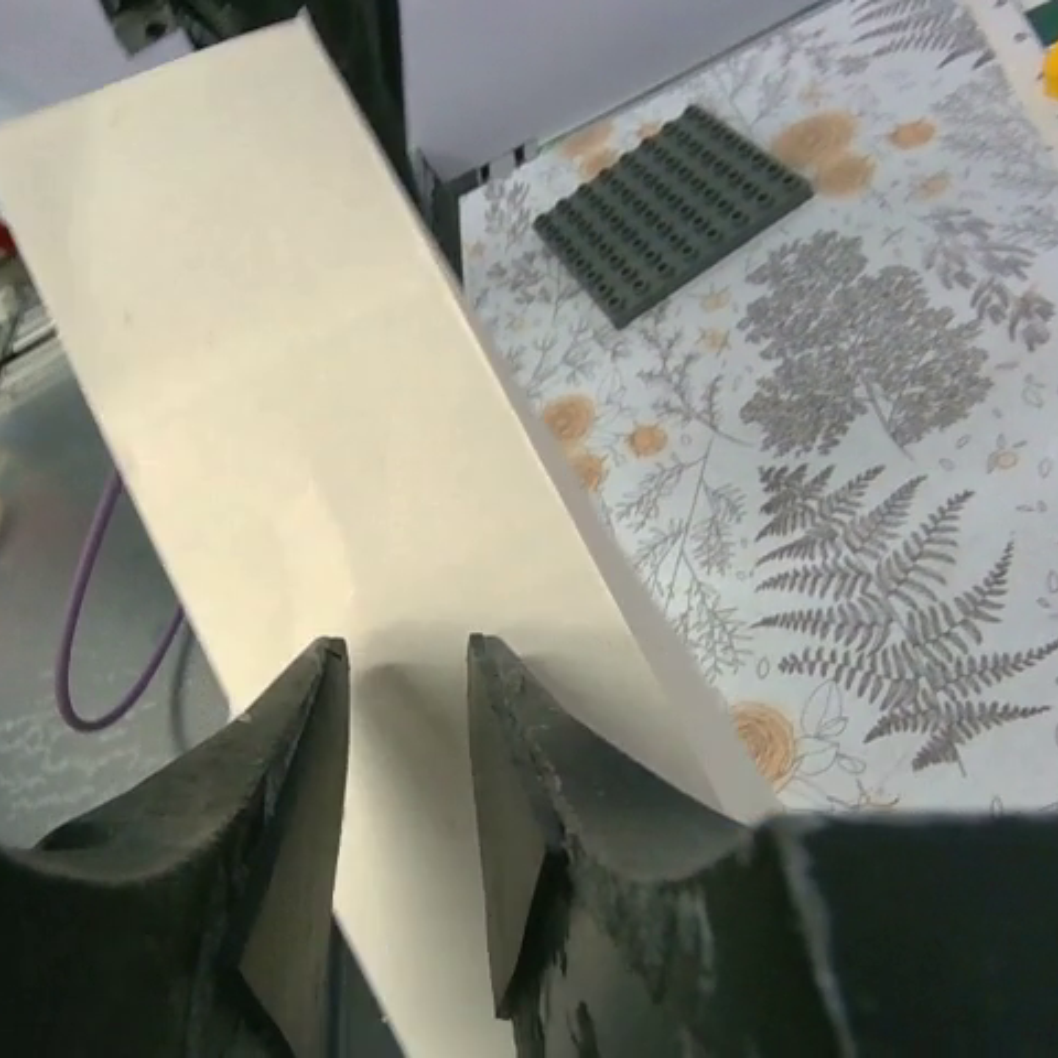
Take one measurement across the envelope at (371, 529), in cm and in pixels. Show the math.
Real size ≈ 7.1 cm
Endpoints: (192, 622), (549, 439)
Size in the image = sqrt((549 - 192)^2 + (622 - 439)^2) = 401 px
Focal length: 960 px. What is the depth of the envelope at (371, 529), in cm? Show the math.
Distance from the camera = focal length * real size / size in the image = 960 * 7.1 / 401 = 17.0 cm
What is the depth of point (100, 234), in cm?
17.6
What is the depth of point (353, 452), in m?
0.169
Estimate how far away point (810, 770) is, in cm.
36.3
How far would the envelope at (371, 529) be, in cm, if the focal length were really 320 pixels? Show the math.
Distance from the camera = focal length * real size / size in the image = 320 * 7.1 / 401 = 5.7 cm
